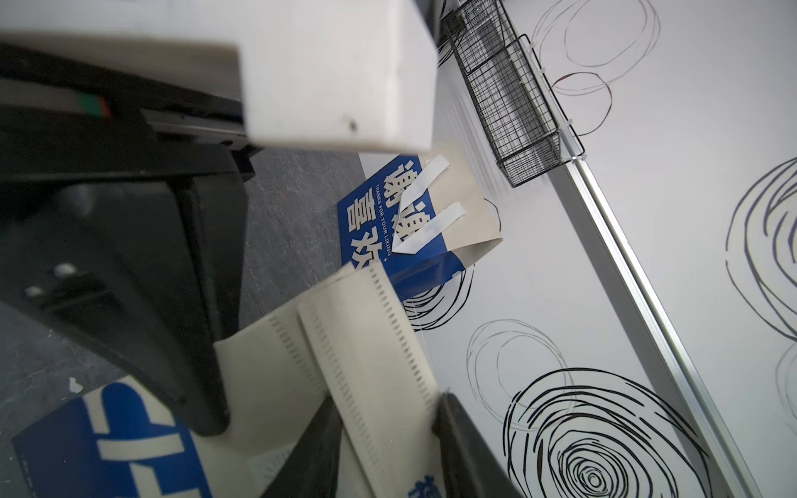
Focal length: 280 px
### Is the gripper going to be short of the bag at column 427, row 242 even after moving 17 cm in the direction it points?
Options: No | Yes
Yes

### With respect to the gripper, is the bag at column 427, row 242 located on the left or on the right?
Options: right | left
right

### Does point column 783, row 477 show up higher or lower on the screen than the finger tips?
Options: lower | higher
lower

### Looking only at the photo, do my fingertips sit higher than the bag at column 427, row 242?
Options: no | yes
no

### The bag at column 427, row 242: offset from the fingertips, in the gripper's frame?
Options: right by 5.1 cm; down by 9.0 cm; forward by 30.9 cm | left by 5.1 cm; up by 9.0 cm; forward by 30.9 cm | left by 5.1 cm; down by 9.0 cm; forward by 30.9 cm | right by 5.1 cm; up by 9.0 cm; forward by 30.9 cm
right by 5.1 cm; down by 9.0 cm; forward by 30.9 cm

